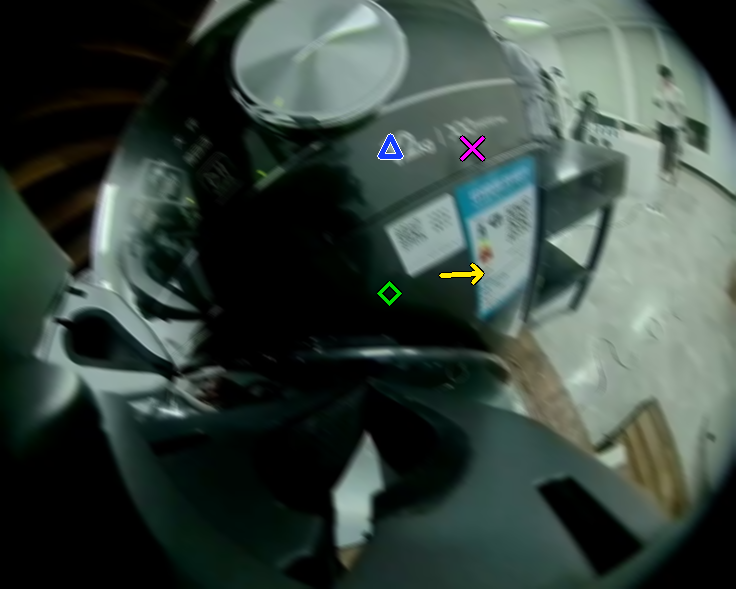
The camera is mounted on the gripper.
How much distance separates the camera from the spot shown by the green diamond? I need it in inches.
about 4.7 inches

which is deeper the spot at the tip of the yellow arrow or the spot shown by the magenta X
the spot at the tip of the yellow arrow

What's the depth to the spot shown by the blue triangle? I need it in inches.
about 2.5 inches

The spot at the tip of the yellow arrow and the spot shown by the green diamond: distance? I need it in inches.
about 2.5 inches

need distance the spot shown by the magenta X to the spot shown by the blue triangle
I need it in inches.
about 1.7 inches

